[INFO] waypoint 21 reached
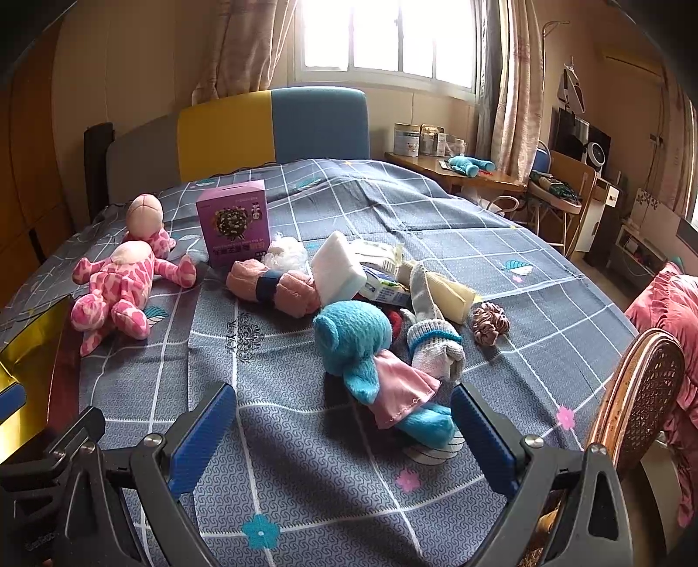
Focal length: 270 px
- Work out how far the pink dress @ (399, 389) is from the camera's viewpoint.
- 0.189 meters
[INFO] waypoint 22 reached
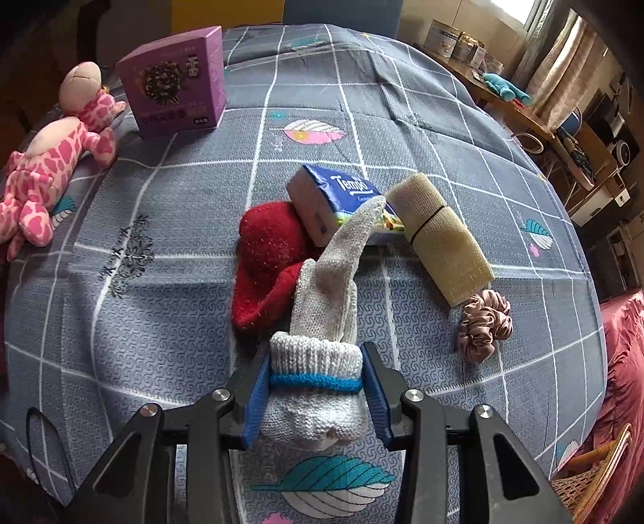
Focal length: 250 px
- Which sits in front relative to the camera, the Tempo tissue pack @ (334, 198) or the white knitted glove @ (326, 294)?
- the white knitted glove
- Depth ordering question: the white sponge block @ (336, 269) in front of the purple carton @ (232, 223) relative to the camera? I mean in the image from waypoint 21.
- yes
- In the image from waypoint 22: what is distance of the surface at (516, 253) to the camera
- 0.209 meters
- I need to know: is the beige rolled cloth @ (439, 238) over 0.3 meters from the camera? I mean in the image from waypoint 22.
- no
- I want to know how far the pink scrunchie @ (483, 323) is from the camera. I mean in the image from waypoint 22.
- 0.140 meters
